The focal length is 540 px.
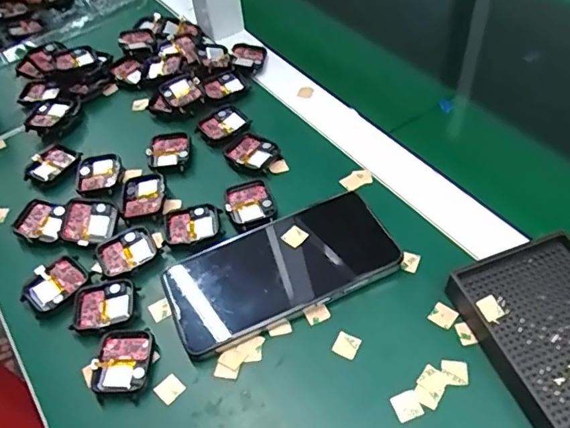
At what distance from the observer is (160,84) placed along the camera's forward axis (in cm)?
53.1

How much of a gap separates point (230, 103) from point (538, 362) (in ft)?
1.13

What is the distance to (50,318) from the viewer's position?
390 millimetres

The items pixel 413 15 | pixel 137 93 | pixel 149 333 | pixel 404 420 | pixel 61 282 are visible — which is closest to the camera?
pixel 404 420

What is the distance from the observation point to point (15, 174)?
0.49 metres

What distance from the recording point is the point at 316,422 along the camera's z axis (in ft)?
1.06

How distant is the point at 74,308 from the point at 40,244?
0.08m

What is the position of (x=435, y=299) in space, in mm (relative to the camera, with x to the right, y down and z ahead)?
(104, 59, 370)

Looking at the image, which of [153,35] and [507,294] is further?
[153,35]

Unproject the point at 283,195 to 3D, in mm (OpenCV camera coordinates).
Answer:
(-1, -15, 436)

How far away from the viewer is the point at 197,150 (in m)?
0.49

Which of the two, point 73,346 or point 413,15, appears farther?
point 413,15

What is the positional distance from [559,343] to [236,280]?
0.21m

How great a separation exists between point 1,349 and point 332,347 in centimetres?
108.7

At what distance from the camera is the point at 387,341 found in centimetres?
35.4

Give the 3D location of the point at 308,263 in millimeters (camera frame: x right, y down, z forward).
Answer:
(17, 35, 384)

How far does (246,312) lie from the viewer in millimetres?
366

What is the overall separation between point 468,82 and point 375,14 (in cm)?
96.1

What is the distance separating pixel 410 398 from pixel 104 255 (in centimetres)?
24.5

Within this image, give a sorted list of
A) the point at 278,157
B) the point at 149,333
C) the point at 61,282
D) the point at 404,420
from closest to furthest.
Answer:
1. the point at 404,420
2. the point at 149,333
3. the point at 61,282
4. the point at 278,157

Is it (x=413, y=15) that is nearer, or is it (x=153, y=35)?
(x=153, y=35)

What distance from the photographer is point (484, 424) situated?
31.3 cm

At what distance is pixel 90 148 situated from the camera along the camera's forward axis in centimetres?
53.0
